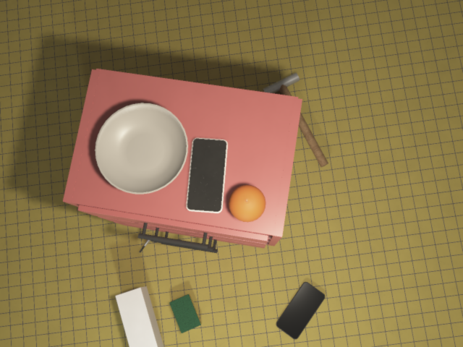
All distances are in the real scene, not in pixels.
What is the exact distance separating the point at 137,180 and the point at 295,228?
0.575 m

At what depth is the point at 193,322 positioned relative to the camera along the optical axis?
1.421m

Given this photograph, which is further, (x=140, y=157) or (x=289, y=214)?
(x=289, y=214)

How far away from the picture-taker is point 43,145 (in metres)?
1.556

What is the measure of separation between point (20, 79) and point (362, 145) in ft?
3.450

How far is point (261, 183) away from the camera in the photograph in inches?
41.81

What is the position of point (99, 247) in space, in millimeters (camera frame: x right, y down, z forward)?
(-378, 212, 1494)

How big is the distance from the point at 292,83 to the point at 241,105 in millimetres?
489

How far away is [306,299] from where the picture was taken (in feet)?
4.705

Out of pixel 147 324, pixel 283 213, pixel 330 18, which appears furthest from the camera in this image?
pixel 330 18

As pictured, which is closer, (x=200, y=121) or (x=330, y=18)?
(x=200, y=121)

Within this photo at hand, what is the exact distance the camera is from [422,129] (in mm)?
1513

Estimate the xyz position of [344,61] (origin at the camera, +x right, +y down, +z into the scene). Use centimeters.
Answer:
(33.9, -33.5, 156.0)

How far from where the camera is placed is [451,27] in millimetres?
1565

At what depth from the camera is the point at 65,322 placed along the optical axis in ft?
4.792

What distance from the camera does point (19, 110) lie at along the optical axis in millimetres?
1579

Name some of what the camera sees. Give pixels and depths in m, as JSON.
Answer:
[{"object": "sponge", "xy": [185, 313], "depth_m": 1.426}, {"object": "phone", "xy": [300, 310], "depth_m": 1.429}]

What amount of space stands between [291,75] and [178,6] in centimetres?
42.0
